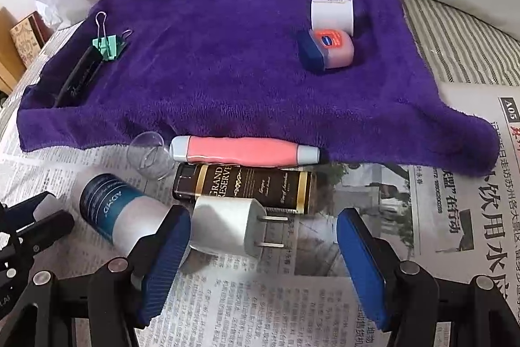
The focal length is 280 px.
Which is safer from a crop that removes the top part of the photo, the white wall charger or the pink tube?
the white wall charger
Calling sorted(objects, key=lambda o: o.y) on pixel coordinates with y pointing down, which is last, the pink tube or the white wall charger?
the white wall charger
